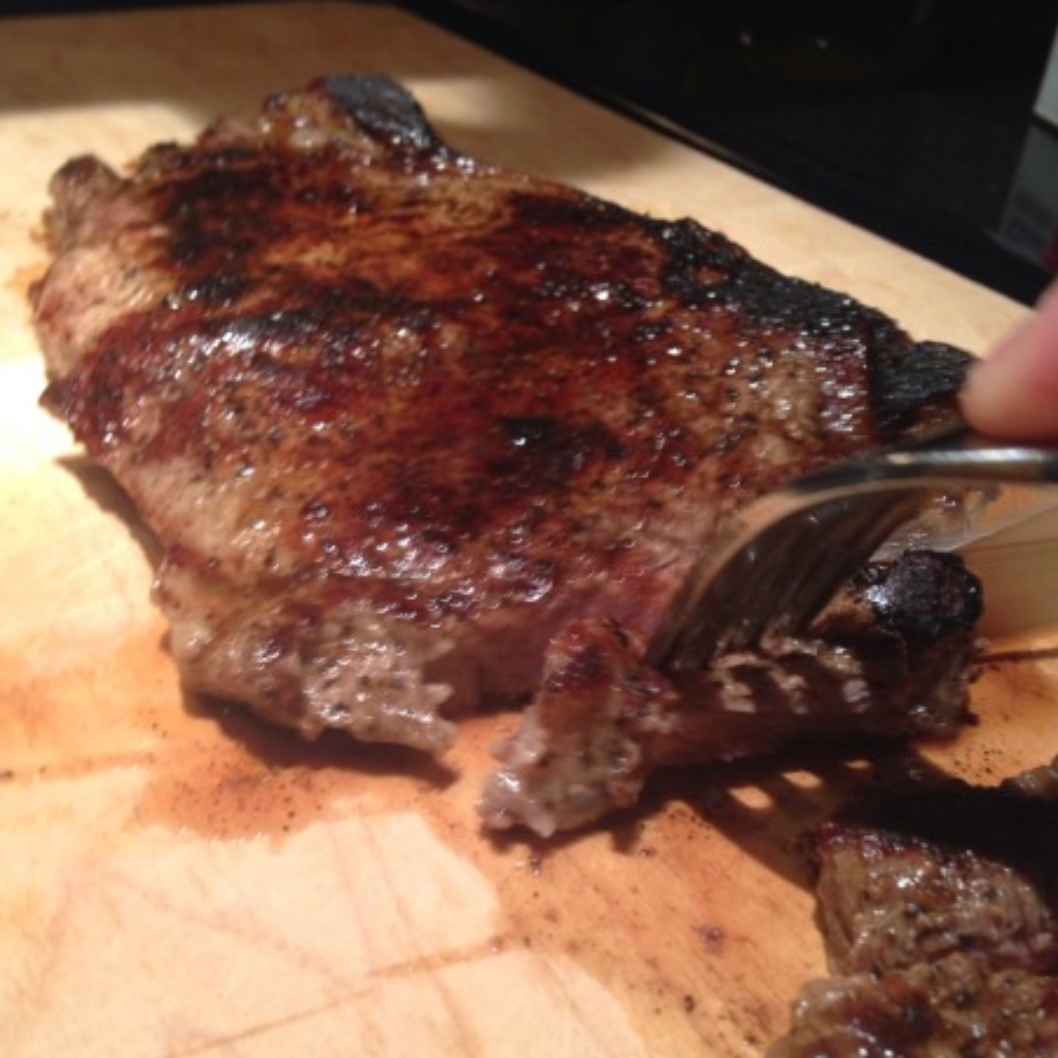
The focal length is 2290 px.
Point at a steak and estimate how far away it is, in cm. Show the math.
Pixel: (448, 422)
Opposite edges: (33, 296), (953, 626)
Apparent size = sqrt((953 - 33)^2 + (626 - 296)^2) = 977 px
Actual size ≈ 17.0 cm
Distance from the camera = focal length * actual size / apparent size = 2290 * 17.0 / 977 = 39.8 cm
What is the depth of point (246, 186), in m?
0.45
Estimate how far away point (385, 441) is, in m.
0.39
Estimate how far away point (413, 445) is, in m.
0.39
